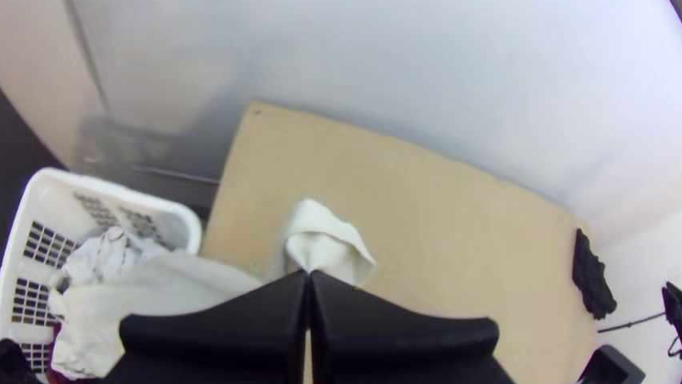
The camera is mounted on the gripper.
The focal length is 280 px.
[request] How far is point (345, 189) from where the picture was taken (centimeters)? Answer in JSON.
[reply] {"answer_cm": 46.4}
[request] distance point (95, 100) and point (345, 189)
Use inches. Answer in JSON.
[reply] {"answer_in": 25.8}
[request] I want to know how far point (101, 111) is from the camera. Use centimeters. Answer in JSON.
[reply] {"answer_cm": 49.9}
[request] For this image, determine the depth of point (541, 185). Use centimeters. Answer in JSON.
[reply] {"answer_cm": 68.3}
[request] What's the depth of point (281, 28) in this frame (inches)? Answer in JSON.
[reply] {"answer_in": 14.6}
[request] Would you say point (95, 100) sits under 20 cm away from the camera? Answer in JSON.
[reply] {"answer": false}
